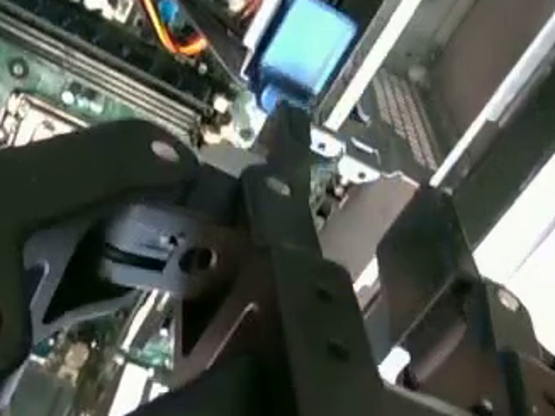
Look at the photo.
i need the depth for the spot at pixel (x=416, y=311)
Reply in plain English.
That's 12.4 centimeters.

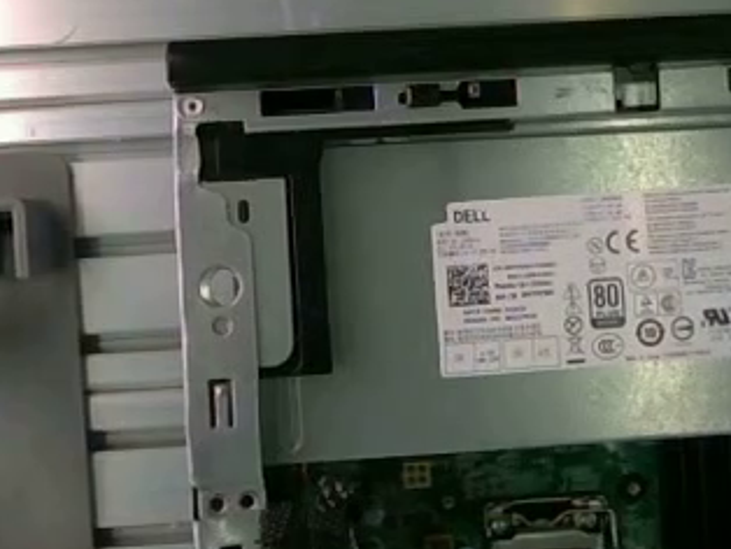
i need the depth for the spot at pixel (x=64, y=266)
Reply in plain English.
That's 36.4 centimeters.

